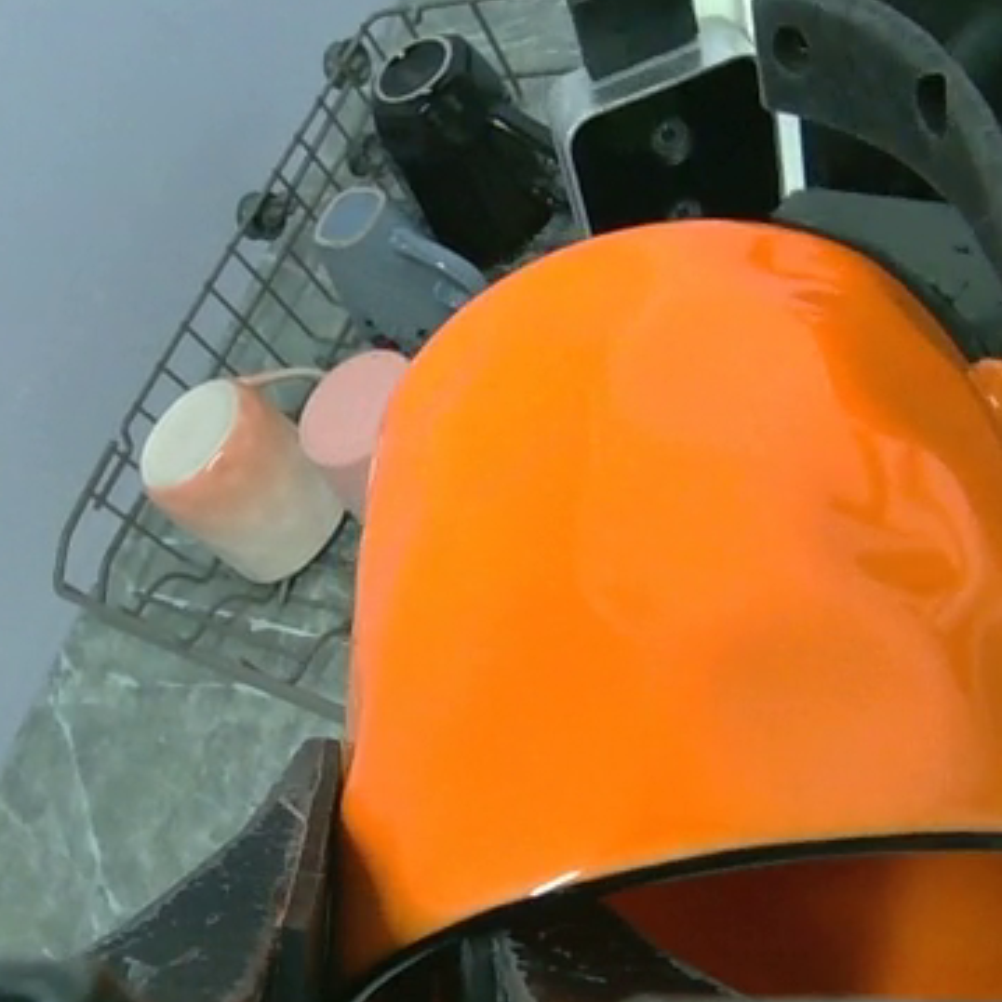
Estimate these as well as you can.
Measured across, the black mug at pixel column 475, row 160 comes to 3 inches.
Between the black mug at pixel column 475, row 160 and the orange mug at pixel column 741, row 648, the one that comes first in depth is the orange mug.
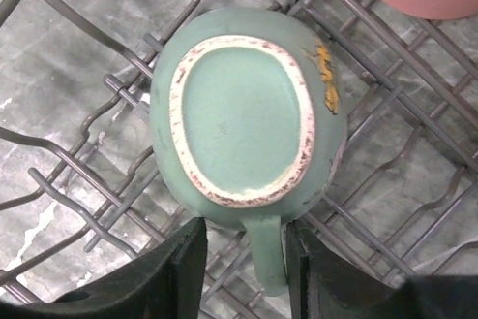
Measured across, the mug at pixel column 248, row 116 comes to 3 inches.
